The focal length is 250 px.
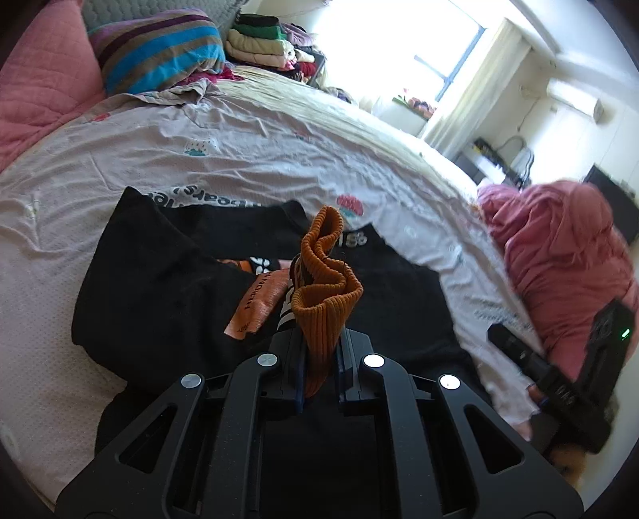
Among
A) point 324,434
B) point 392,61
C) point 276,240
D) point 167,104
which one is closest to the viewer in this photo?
point 324,434

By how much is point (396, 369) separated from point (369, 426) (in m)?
0.146

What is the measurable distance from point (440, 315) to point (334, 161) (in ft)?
1.333

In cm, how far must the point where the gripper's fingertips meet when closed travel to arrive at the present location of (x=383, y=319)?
17.9

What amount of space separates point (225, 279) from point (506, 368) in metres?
0.483

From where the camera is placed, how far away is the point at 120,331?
5.21 inches

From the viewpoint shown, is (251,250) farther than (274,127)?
No

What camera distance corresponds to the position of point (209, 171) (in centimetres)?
33.4

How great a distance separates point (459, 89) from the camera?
2.108m

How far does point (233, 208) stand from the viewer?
0.293 m

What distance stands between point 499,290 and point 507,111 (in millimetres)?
3212

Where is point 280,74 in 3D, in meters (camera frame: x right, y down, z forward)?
(-0.285, -1.318, 1.437)

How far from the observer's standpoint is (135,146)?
0.972 ft

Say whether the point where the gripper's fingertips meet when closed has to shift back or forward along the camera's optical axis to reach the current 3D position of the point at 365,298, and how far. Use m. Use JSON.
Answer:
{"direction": "forward", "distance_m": 0.164}

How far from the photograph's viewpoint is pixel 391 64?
206.7 cm

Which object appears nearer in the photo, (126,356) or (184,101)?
(126,356)

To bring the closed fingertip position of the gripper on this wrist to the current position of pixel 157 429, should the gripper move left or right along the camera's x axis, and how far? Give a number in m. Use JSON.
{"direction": "left", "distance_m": 0.042}

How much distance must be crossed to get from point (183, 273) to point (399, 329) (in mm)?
248

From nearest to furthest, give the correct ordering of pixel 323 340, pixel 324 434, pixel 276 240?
pixel 323 340 < pixel 324 434 < pixel 276 240

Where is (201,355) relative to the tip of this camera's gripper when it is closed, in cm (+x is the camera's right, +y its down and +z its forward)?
(-8.7, 3.9, 2.6)

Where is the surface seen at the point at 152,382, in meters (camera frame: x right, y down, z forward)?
(-0.113, 0.086, 0.122)

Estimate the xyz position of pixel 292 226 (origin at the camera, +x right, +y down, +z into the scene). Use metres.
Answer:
(-0.034, -0.037, 0.318)

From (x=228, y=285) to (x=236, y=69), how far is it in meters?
1.444

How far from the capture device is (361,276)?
318 mm

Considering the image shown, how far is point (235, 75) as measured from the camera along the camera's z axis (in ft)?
2.846

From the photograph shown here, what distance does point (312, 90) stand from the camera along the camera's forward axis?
1318 mm

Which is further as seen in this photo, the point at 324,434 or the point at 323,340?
the point at 324,434
